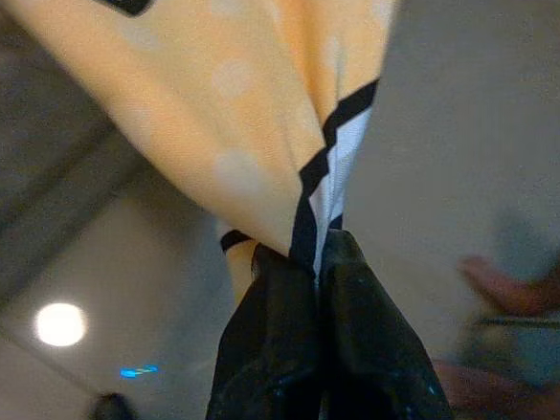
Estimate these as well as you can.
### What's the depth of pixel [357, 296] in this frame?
6.8 centimetres

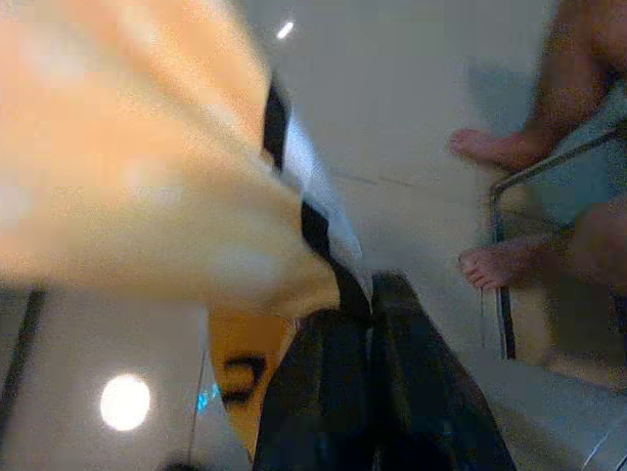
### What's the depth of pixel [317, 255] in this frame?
7.9 centimetres

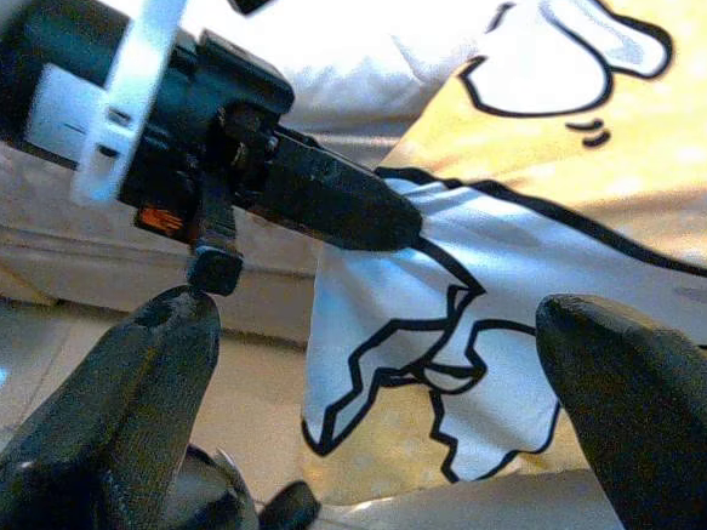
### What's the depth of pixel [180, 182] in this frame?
14.5 centimetres

